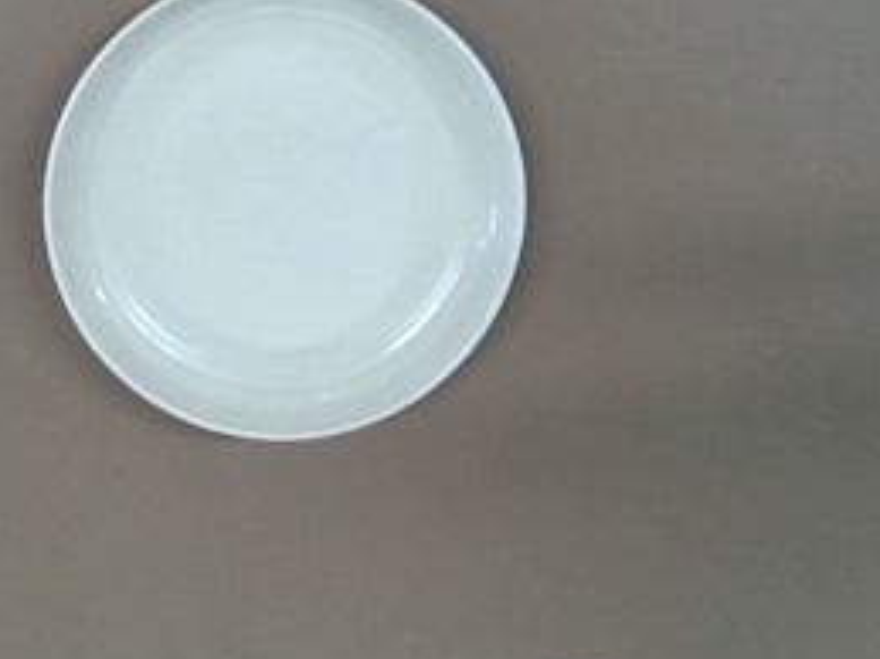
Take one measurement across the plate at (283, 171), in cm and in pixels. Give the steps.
Real span ≈ 19.8 cm
Edge pixels: (45, 203), (524, 203)
Span in pixels = 524 − 45 = 479 px
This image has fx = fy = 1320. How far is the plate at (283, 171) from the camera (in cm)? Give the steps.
Depth = focal length × real span / span in pixels = 1320 × 19.8 / 479 = 54.6 cm
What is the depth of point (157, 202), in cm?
55.8
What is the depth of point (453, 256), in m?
0.560
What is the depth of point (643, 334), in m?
0.577
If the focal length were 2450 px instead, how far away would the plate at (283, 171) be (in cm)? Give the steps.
Depth = focal length × real span / span in pixels = 2450 × 19.8 / 479 = 101.3 cm
